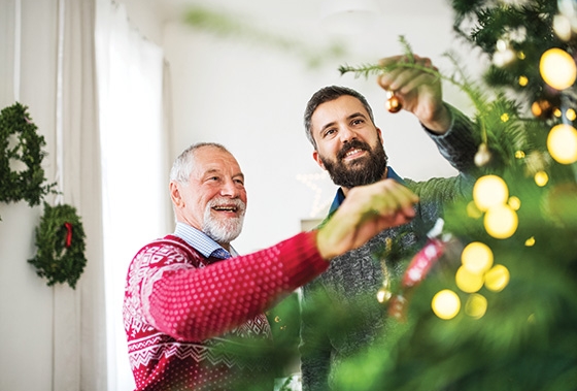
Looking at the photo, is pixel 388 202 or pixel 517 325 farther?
pixel 388 202

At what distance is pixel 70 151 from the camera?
3061mm

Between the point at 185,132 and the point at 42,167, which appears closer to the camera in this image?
the point at 42,167

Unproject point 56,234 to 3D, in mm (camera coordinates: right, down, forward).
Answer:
(-1034, 174, 2795)

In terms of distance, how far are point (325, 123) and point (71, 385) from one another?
7.12ft

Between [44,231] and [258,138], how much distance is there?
210 centimetres

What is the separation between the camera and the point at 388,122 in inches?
181

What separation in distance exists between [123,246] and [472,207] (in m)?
3.46

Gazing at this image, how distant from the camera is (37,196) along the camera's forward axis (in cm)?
269

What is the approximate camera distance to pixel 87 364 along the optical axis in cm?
308

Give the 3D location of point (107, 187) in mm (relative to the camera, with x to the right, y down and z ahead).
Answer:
(-982, -45, 3410)

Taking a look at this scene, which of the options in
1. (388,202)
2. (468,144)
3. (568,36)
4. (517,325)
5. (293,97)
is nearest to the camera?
(517,325)

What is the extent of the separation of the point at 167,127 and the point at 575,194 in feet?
14.0

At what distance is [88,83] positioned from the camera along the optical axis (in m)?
3.31

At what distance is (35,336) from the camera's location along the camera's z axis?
108 inches

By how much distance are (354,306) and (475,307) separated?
0.27ft

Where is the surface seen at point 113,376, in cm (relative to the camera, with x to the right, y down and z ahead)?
(-93, 96, 333)

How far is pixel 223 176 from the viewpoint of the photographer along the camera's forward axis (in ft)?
5.02

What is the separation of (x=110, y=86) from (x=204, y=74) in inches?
45.1

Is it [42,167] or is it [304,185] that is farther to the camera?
[304,185]

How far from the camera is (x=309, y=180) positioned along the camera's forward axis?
4.55 m

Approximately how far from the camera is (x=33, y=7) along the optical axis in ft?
9.48

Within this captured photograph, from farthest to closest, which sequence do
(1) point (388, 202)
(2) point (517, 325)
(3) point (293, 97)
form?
(3) point (293, 97) > (1) point (388, 202) > (2) point (517, 325)
